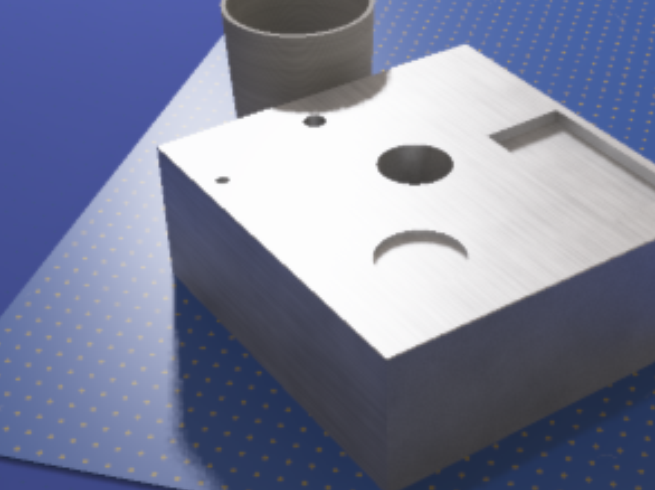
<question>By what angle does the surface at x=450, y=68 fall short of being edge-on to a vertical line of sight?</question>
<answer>90°.</answer>
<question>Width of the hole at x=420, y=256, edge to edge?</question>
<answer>38 mm.</answer>
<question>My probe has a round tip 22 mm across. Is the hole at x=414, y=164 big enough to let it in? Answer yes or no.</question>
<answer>Yes.</answer>
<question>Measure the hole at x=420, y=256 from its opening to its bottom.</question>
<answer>3 mm.</answer>
